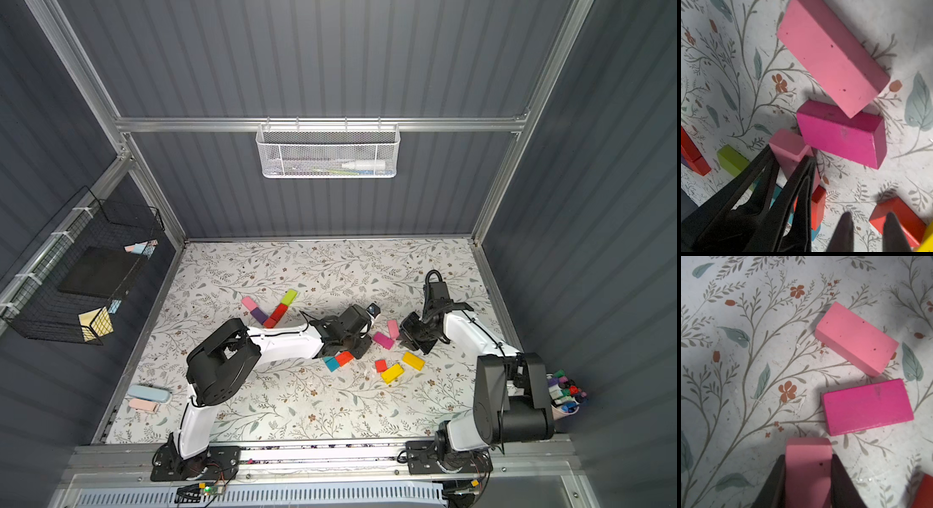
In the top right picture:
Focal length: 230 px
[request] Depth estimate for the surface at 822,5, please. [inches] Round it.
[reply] The z-distance from the camera to the surface at 822,5 is 4 in.
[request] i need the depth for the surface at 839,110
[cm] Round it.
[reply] From the lens, the surface at 839,110 is about 15 cm away.
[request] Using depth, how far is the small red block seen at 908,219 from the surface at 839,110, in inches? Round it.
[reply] The direct distance between the small red block seen at 908,219 and the surface at 839,110 works out to 4 in.
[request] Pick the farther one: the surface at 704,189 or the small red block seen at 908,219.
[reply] Between the small red block seen at 908,219 and the surface at 704,189, the one that lies farther from the camera is the surface at 704,189.
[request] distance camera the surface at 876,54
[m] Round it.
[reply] Relative to the camera, the surface at 876,54 sits at a depth of 0.11 m.
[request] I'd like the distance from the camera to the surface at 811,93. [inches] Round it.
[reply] From the viewpoint of this photo, the surface at 811,93 is 6 in away.
